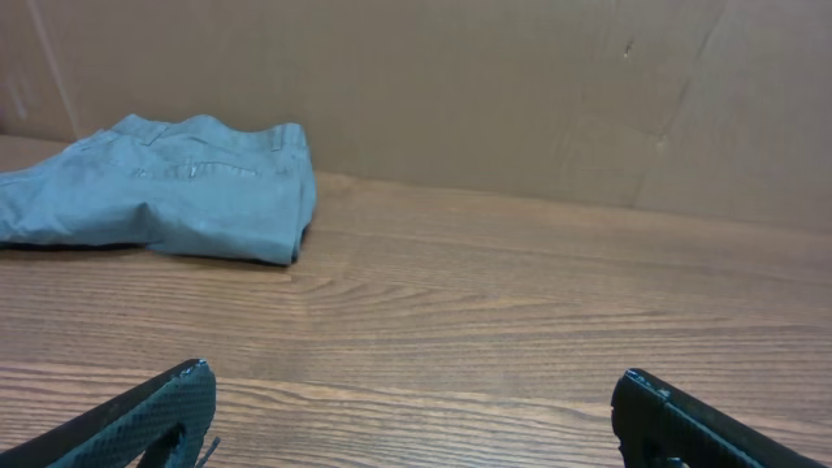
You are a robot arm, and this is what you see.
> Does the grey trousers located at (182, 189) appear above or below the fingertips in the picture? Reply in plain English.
The grey trousers located at (182, 189) appears above the fingertips in the picture.
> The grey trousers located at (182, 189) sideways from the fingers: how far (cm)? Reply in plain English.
For the fingers to line up with the grey trousers located at (182, 189), the hand should shift 23.4 centimeters left.
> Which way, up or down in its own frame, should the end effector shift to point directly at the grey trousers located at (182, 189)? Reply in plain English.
For pointing at the grey trousers located at (182, 189), the required vertical shift in the gripper's own frame is down.
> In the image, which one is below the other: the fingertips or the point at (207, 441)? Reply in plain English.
In the image, the point at (207, 441) is below the fingertips.
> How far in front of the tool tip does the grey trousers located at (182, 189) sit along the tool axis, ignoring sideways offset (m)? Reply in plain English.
Along where the gripper points, the separation between its tips and the grey trousers located at (182, 189) is 0.324 meters.
